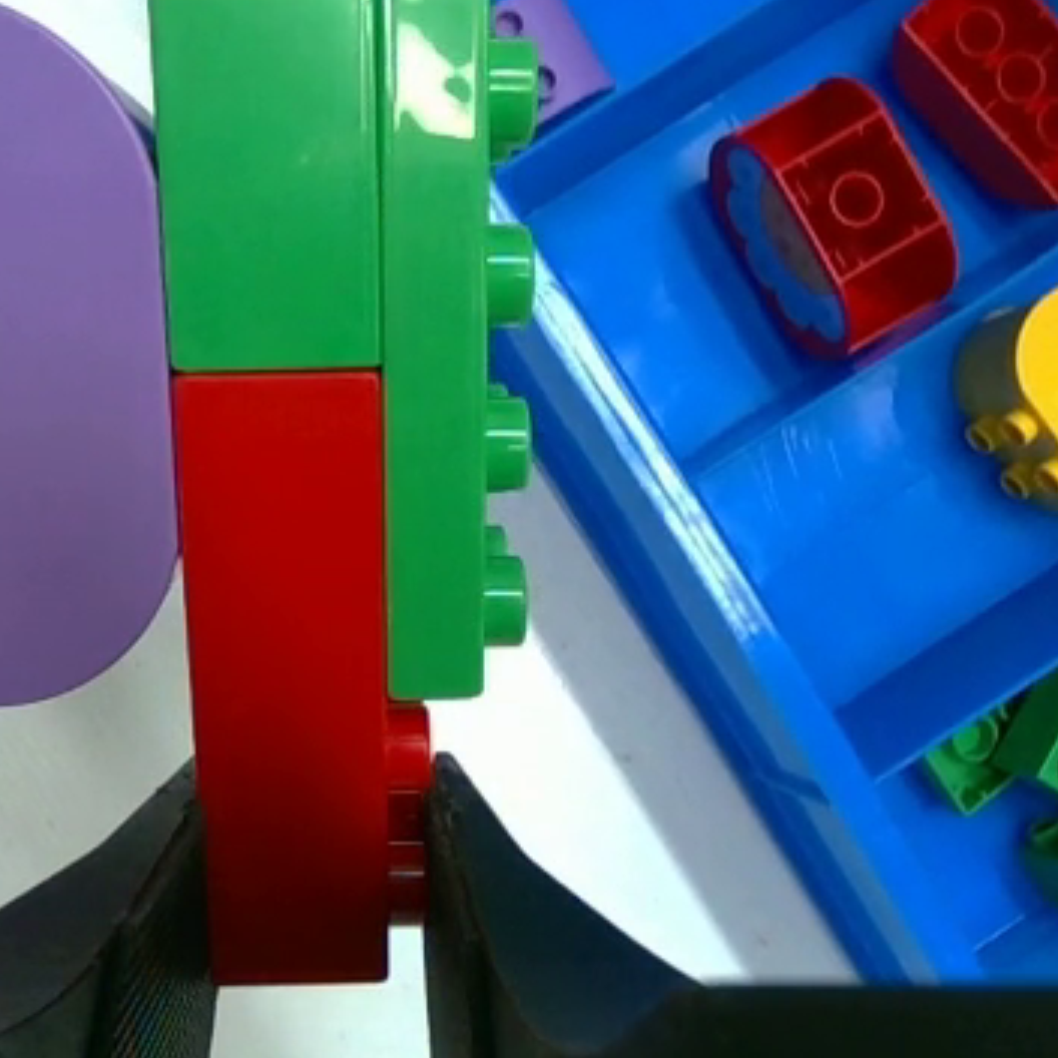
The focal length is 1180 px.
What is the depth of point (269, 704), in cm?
11.5
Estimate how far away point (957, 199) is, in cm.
32.2
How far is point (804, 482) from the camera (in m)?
0.326
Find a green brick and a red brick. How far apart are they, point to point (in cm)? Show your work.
Green brick: at (317, 181), depth ≈ 10.1 cm
Red brick: at (290, 662), depth ≈ 11.3 cm
Offset in the image plane ≈ 4.2 cm
Depth offset = 11.3 − 10.1 = 1.2 cm
Straight-line distance = √(offset in the image plane² + depth offset²) = √(4.2² + 1.2²) = 4.4 cm
